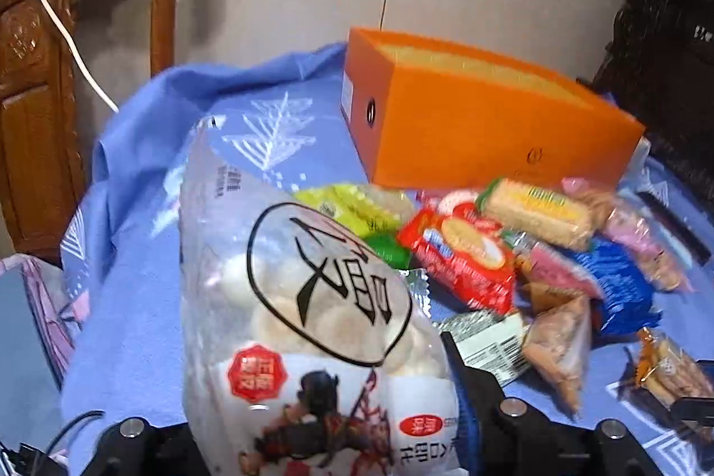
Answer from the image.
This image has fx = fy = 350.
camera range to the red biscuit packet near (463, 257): 20 centimeters
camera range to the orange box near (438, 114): 26 centimeters
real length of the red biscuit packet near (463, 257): 8 centimeters
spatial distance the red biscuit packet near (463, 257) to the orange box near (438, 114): 13 centimeters
